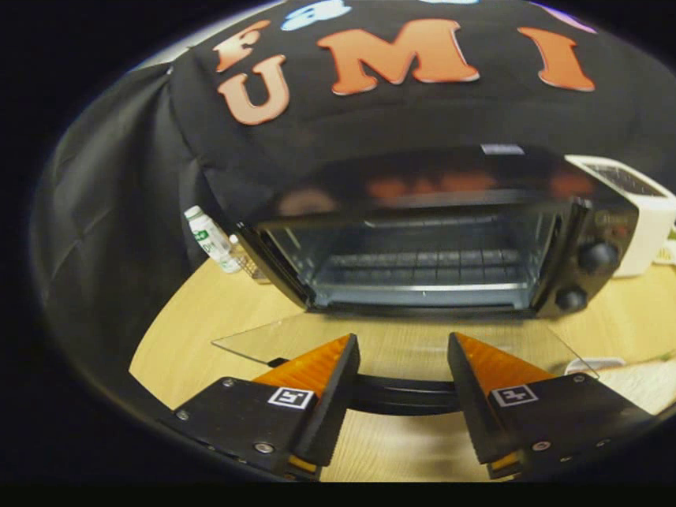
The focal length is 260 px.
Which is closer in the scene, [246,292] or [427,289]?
[427,289]

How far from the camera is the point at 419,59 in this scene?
1.277 ft

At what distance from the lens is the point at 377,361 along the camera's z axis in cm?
27.3

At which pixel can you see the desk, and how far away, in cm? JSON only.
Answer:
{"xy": [207, 320], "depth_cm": 46.3}

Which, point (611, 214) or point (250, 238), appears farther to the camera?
point (250, 238)

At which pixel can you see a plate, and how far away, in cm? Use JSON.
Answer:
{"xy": [586, 364], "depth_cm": 14.1}

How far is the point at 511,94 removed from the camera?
373 mm

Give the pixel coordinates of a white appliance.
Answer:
(641,210)

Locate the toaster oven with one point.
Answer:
[437, 233]

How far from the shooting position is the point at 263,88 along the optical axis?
60.1 centimetres

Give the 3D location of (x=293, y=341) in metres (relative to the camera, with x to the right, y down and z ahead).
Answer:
(-0.070, 0.140, 0.346)

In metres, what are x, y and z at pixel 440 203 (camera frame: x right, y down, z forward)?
(0.068, -0.039, 0.162)

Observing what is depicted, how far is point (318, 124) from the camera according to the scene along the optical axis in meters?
0.632

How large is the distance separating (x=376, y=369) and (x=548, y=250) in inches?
9.01

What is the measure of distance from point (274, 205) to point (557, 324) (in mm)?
349

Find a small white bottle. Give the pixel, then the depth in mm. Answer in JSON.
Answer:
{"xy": [211, 240], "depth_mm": 509}

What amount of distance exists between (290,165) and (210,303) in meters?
0.523

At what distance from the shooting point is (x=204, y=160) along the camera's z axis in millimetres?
907

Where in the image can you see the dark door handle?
[404, 396]

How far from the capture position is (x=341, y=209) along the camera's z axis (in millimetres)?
199

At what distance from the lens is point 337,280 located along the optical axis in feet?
1.143

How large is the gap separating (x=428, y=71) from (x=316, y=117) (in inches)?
12.88

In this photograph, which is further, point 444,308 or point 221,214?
point 221,214
